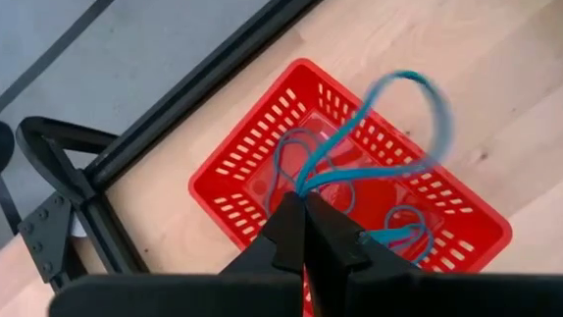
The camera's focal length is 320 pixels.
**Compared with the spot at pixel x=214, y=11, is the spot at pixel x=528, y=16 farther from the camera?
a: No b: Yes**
a

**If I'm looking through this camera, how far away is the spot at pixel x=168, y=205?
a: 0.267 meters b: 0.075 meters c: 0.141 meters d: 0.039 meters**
a

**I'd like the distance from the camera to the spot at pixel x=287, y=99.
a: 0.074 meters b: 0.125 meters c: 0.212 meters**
c

